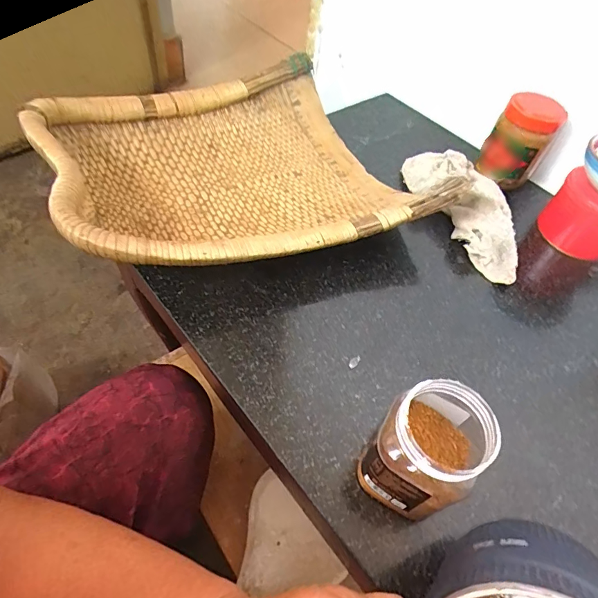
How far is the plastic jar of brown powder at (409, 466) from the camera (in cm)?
30.9
